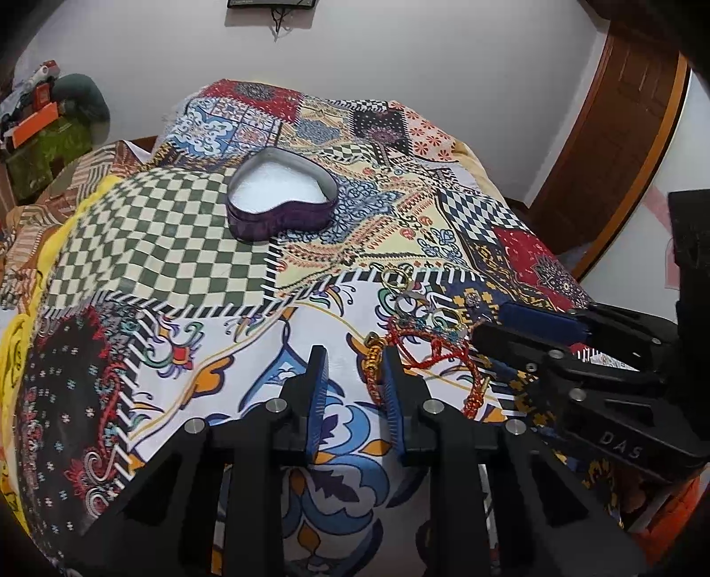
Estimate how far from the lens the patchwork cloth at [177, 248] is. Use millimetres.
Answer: 194
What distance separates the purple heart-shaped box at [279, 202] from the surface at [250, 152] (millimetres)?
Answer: 260
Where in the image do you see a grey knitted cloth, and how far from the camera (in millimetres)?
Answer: not in frame
